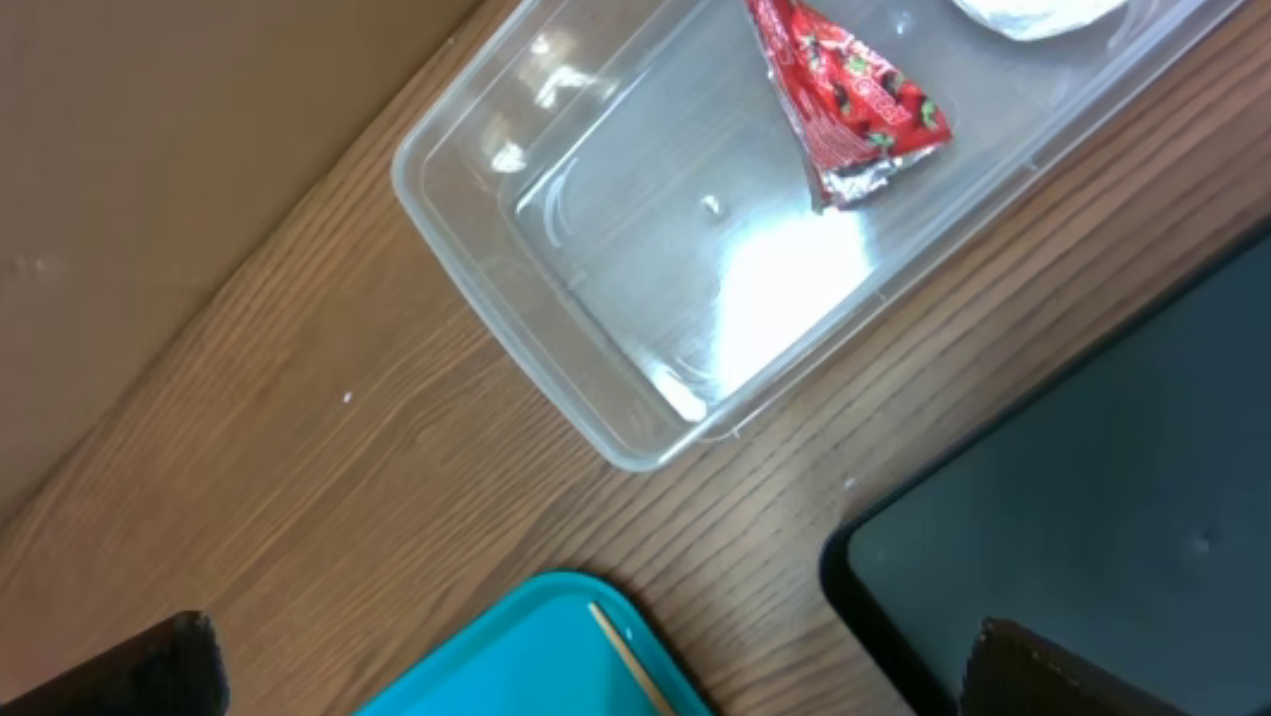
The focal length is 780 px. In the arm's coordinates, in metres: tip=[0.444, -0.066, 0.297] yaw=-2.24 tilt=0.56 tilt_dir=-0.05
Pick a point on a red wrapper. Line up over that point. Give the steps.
Red wrapper: pixel (870, 123)
Spot straight below the gripper: (805, 454)
Gap right in the image: about 0.032 m
Gap up in the image: about 0.156 m
Image right, in the arm's axes = (cos(yaw), sin(yaw)) = (cos(-2.24), sin(-2.24)) = (-0.620, -0.784)
Image up, in the arm's axes = (-sin(yaw), cos(yaw)) = (0.784, -0.620)
Move = gap right * image right + gap up * image up = 0.032 * (-0.620, -0.784) + 0.156 * (0.784, -0.620) = (0.102, -0.122) m
New position = tip + move = (0.444, -0.066) + (0.102, -0.122) = (0.546, -0.188) m
Distance to move = sqrt(0.102^2 + (-0.122)^2) = 0.159 m
Lined up before the move (within 0.02 m)? 0.159 >= 0.02, so no
